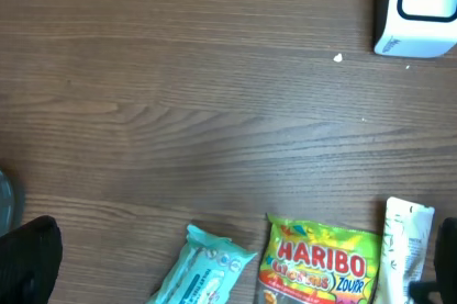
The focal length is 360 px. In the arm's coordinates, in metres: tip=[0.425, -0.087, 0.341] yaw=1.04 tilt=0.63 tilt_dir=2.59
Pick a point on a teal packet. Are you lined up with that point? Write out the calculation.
Teal packet: pixel (213, 259)
Going straight down, the gripper lands at: (238, 189)
Error right in the picture ~ -0.026 m
Error up in the picture ~ -0.076 m
Picture right, in the arm's axes = (cos(yaw), sin(yaw)) = (cos(1.04), sin(1.04)) = (0.506, 0.862)
Picture up, in the arm's axes = (-sin(yaw), cos(yaw)) = (-0.862, 0.506)
Move = error right * picture right + error up * picture up = -0.026 * (0.506, 0.862) + (-0.076) * (-0.862, 0.506) = (0.052, -0.061) m
Target = tip + move = (0.425, -0.087) + (0.052, -0.061) = (0.477, -0.148) m
Distance to move = sqrt(0.052**2 + (-0.061)**2) = 0.080 m
Lined up (within 0.02 m)? 0.080 >= 0.02, so no
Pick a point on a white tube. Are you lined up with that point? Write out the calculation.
White tube: pixel (409, 215)
Going straight down, the gripper lands at: (238, 189)
Error right in the picture ~ 0.193 m
Error up in the picture ~ -0.027 m
Picture right, in the arm's axes = (cos(yaw), sin(yaw)) = (cos(1.04), sin(1.04)) = (0.506, 0.862)
Picture up, in the arm's axes = (-sin(yaw), cos(yaw)) = (-0.862, 0.506)
Move = error right * picture right + error up * picture up = 0.193 * (0.506, 0.862) + (-0.027) * (-0.862, 0.506) = (0.121, 0.153) m
Target = tip + move = (0.425, -0.087) + (0.121, 0.153) = (0.546, 0.066) m
Distance to move = sqrt(0.121**2 + 0.153**2) = 0.195 m
Lined up (within 0.02 m)? 0.195 >= 0.02, so no
